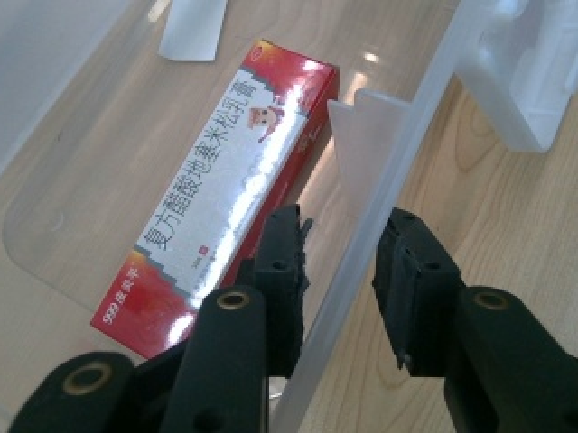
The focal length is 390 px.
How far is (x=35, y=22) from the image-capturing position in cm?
24.1

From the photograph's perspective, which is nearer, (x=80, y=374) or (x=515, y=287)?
(x=80, y=374)

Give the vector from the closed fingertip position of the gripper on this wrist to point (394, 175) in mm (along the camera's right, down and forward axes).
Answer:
(10, -16, -30)

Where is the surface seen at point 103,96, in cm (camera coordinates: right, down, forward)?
(-10.4, -6.7, 22.2)

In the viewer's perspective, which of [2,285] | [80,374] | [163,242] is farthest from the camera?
[2,285]

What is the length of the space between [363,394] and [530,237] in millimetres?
97

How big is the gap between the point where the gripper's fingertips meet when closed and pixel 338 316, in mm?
34

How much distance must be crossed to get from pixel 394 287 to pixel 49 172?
20.2 centimetres

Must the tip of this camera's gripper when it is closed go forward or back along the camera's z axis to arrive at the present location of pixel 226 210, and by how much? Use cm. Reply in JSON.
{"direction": "forward", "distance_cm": 4.4}

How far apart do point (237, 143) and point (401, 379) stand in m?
0.118

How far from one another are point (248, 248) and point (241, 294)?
8.1 centimetres

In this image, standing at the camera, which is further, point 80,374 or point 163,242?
point 163,242

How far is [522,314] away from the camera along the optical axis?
0.217ft

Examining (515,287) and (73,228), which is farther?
(73,228)

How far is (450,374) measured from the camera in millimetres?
72

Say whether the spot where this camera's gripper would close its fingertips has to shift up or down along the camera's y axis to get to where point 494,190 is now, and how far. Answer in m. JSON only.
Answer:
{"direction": "up", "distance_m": 0.019}

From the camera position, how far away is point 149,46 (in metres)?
0.226

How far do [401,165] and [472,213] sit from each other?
0.344 ft

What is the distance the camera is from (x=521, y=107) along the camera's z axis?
11.6cm

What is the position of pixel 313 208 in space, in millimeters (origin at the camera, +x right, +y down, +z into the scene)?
(11, -4, 181)

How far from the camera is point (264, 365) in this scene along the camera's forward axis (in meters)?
0.058

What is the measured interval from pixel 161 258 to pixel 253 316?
97 mm

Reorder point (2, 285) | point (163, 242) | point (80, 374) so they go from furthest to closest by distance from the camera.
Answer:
point (2, 285) > point (163, 242) > point (80, 374)

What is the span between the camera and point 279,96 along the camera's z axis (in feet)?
0.547

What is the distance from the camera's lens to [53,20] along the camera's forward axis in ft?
0.790

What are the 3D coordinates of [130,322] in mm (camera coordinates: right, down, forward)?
(-61, 41, 152)

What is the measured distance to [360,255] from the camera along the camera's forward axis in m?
0.084
